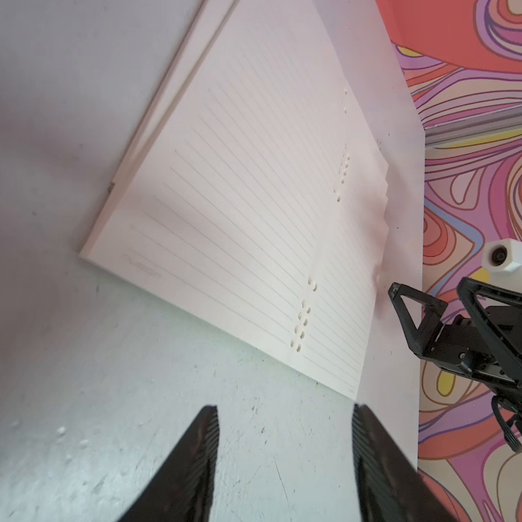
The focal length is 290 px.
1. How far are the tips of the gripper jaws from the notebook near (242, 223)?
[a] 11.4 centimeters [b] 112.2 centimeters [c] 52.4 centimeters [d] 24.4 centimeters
[a] 11.4 centimeters
